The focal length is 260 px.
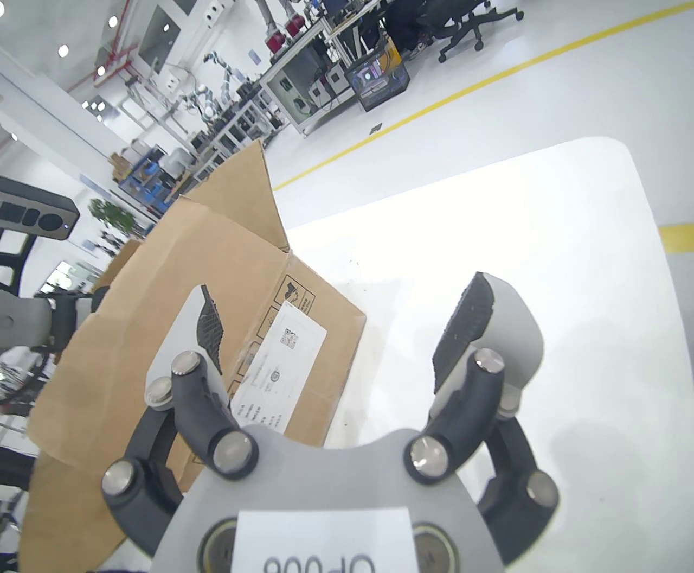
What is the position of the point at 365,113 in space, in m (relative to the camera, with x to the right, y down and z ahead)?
(0.321, -1.712, 2.637)

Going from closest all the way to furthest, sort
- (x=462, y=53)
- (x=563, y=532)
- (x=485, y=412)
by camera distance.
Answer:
1. (x=485, y=412)
2. (x=563, y=532)
3. (x=462, y=53)

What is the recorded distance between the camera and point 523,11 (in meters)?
1.795

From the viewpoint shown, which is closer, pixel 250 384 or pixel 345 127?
pixel 250 384

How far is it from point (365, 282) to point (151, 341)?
0.956 ft

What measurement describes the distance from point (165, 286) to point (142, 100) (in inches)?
273.54

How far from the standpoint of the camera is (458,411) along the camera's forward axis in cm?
6.8

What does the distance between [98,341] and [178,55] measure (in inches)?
285.72

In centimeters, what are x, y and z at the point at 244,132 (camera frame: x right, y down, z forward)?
(-171.3, -279.3, 488.2)

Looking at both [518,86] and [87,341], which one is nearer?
[87,341]

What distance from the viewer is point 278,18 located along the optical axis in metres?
3.359

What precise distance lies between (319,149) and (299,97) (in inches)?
36.69

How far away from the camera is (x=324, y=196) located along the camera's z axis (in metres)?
2.181

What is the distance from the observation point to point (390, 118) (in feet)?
7.253

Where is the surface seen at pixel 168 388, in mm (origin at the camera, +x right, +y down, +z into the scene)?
(-53, 35, 81)

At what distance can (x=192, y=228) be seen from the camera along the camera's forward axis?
9.66 inches

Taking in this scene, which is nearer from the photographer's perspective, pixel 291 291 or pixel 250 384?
pixel 250 384

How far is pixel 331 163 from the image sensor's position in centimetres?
247.8

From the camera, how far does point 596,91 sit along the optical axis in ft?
3.398

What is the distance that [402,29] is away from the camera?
2.480 metres

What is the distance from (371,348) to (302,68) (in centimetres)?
386.3

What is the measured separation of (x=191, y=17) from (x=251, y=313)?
7.025 m

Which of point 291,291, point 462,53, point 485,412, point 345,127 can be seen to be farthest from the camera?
point 345,127
